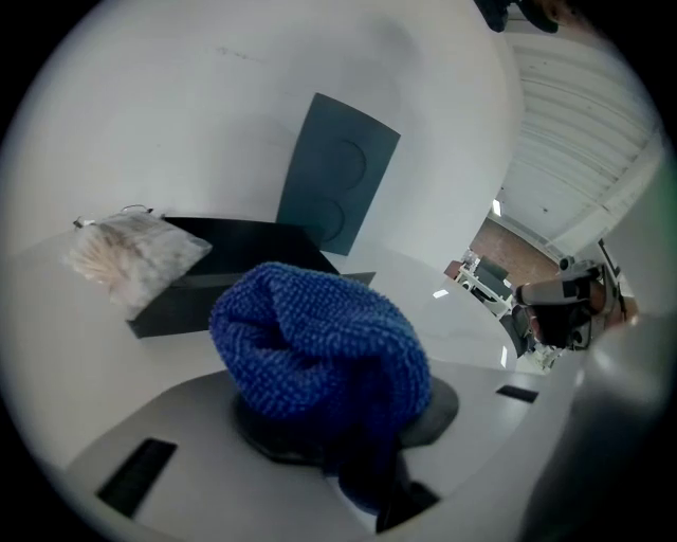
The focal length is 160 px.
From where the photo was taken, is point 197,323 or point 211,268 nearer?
point 197,323

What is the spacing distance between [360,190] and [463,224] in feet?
3.21

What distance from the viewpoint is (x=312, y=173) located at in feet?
0.71

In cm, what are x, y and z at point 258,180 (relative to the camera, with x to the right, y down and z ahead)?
(-15.9, -17.6, 27.4)

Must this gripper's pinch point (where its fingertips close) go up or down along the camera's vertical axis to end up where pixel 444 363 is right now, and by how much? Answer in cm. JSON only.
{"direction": "down", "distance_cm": 6.6}

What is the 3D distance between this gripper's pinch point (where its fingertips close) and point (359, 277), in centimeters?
8.3

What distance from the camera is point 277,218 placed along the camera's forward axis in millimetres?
243

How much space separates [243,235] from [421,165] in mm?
564

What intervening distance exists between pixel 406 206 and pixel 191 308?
0.61 metres

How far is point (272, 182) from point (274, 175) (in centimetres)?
1.6

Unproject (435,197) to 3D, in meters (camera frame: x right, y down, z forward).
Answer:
(0.397, -0.294, 0.567)

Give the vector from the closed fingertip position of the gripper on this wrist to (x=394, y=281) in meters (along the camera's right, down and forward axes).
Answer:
(0.102, -0.029, 0.198)

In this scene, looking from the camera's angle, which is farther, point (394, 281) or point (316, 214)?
point (394, 281)

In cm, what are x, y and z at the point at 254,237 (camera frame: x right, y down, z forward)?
(-11.5, -4.3, 20.2)

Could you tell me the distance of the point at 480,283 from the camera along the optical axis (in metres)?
2.33

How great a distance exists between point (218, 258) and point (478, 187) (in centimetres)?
122.2

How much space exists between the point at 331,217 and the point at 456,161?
2.218ft

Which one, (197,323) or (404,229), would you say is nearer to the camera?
(197,323)

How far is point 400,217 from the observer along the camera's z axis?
1.760ft

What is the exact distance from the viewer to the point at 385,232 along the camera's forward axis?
0.54 m

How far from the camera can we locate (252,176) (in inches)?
10.42

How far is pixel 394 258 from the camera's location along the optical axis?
17.27 inches

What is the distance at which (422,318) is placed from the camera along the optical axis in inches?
9.05

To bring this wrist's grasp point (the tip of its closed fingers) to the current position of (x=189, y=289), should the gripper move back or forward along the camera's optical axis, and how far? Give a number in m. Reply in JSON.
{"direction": "back", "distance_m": 0.031}

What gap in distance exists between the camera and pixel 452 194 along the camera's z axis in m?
0.61

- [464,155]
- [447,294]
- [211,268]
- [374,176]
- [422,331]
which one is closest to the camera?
[211,268]

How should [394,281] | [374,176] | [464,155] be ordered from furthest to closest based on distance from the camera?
[464,155] → [394,281] → [374,176]
